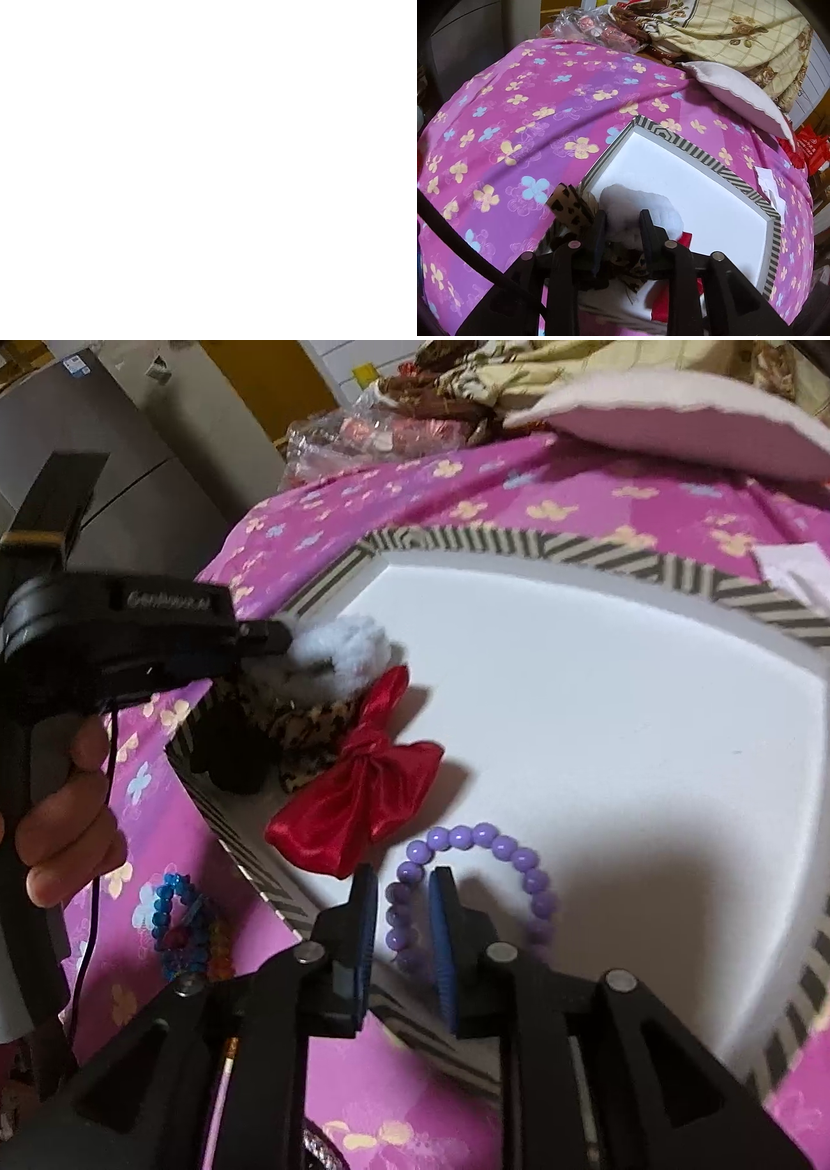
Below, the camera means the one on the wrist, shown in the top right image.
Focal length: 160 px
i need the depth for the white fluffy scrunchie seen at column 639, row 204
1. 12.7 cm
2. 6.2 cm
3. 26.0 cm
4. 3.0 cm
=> 1
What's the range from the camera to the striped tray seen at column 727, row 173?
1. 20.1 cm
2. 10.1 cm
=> 1
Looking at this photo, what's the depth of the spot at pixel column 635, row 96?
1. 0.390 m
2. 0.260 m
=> 2
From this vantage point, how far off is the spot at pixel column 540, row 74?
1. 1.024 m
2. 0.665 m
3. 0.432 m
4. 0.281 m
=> 4
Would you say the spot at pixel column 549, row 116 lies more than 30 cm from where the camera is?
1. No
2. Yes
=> 1
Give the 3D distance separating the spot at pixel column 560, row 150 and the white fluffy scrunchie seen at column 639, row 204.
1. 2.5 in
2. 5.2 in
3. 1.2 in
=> 2
